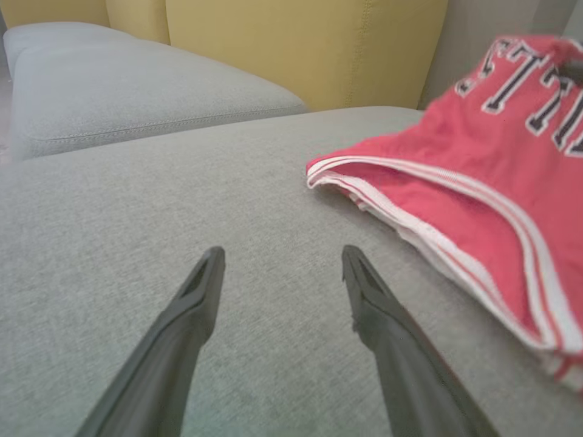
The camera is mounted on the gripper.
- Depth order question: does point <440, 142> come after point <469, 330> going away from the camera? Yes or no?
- Yes.
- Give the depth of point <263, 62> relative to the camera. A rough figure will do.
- 0.85 meters.
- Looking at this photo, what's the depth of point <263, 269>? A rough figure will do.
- 0.16 meters.
